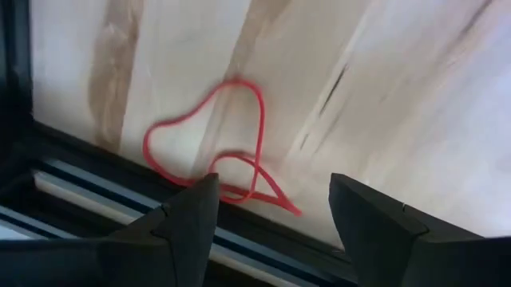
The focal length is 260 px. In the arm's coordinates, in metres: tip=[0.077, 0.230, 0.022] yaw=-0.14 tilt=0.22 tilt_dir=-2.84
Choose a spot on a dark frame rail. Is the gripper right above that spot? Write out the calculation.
Dark frame rail: pixel (95, 215)
Spot straight below the gripper: (285, 154)
Gap right in the image ~ -0.120 m
Gap up in the image ~ -0.052 m
Image right, in the arm's axes = (cos(yaw), sin(yaw)) = (cos(-0.14), sin(-0.14)) = (0.990, -0.140)
Image up, in the arm's axes = (-sin(yaw), cos(yaw)) = (0.140, 0.990)
Move = gap right * image right + gap up * image up = -0.120 * (0.990, -0.140) + (-0.052) * (0.140, 0.990) = (-0.126, -0.035) m
Target = tip + move = (0.077, 0.230) + (-0.126, -0.035) = (-0.049, 0.195) m
Length of the move = sqrt((-0.126)**2 + (-0.035)**2) = 0.131 m
Lined up (within 0.02 m)? 0.131 >= 0.02, so no
